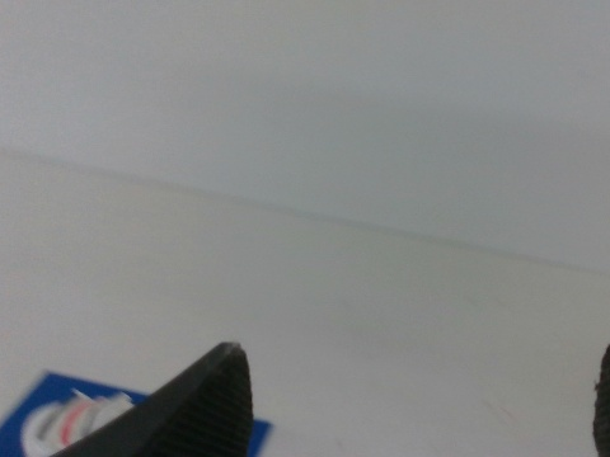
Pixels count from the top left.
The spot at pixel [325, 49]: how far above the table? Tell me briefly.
Its height is 0.203 meters.
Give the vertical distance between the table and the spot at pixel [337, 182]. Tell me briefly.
It's 0.053 meters up.
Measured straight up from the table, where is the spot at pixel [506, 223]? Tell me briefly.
It's 0.042 meters up.
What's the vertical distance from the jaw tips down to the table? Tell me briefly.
The tips are 0.308 meters up.
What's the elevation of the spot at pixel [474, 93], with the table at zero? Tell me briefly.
Its height is 0.183 meters.
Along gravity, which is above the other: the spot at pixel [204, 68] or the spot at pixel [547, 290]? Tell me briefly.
It's the spot at pixel [204, 68].
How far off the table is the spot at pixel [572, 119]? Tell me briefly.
It's 0.174 meters up.
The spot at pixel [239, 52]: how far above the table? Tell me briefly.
Its height is 0.185 meters.
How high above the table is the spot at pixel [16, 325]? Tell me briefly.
It's 0.000 meters up.
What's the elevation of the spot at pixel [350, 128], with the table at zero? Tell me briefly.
Its height is 0.122 meters.
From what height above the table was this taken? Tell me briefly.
The camera is at 0.403 meters.
